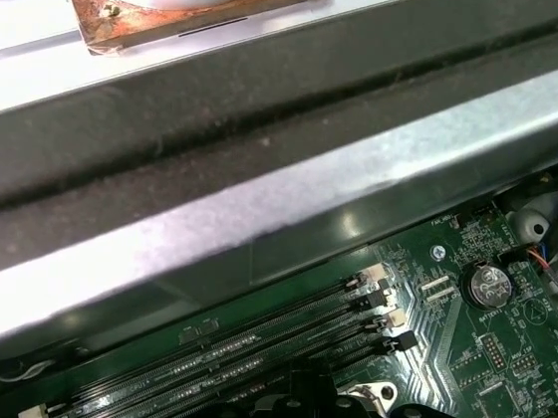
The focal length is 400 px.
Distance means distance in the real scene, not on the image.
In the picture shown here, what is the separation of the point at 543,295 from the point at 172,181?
0.697ft

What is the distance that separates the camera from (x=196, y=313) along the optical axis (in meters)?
0.174

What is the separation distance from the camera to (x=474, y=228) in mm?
197

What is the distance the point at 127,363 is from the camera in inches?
6.52

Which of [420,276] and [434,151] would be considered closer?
[434,151]

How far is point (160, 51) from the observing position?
0.239m

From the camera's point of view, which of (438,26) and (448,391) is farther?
(448,391)

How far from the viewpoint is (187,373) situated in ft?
0.543

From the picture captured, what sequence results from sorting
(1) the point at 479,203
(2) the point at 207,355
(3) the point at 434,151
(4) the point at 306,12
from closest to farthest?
1. (3) the point at 434,151
2. (2) the point at 207,355
3. (1) the point at 479,203
4. (4) the point at 306,12

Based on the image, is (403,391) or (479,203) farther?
(479,203)

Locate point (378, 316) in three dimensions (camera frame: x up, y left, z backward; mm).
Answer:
(-48, -44, -172)

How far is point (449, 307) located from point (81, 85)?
0.232 metres

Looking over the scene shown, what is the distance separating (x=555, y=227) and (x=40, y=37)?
0.315 meters

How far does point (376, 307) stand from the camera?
6.70 inches

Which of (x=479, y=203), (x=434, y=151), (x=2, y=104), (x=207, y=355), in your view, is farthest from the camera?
(x=2, y=104)

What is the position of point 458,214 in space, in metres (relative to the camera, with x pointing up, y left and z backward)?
(-0.003, -0.092, -0.198)

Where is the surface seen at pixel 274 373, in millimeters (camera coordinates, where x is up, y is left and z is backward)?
(-72, 2, -169)

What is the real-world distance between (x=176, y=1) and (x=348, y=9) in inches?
4.32

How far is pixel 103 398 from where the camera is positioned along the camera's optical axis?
16.0 cm

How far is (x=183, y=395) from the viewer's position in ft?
0.534

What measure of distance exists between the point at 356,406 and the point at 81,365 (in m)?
0.119

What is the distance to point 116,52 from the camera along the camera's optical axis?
23.4 centimetres
